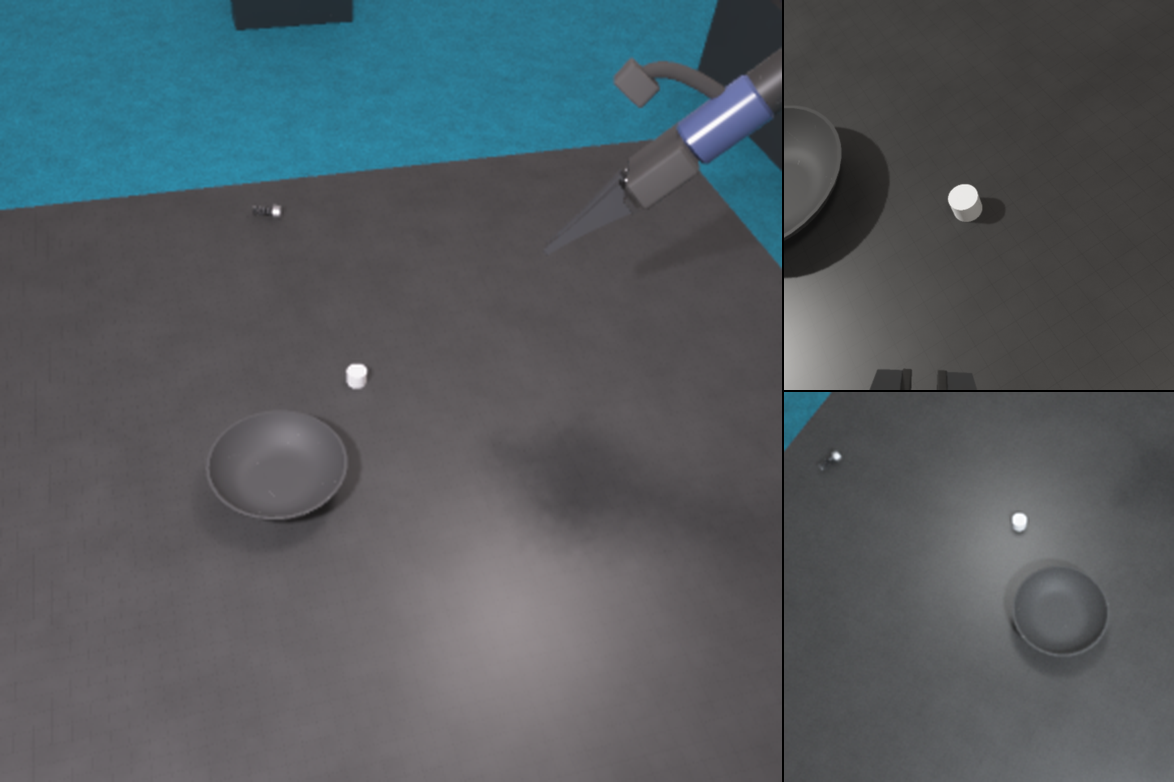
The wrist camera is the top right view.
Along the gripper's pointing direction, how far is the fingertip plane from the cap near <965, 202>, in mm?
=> 258
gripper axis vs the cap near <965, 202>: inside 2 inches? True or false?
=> true
